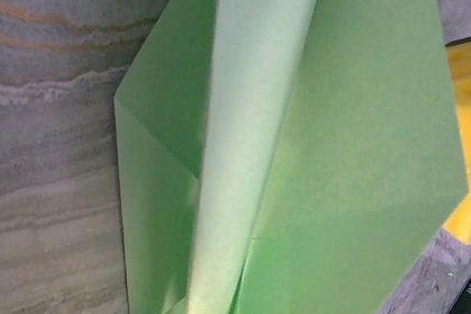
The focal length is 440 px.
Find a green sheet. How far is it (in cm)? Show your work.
Position in the image: (329, 173)
Opposite edges: (120, 184), (461, 158)
Span in pixels = sqrt((461 - 120)^2 + (184 - 158)^2) = 342 px
Physical span: about 6.0 cm
Depth = focal length * physical span / span in pixels = 440 * 6.0 / 342 = 7.7 cm
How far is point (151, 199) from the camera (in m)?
0.079
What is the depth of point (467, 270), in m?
0.337
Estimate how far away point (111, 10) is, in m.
0.071
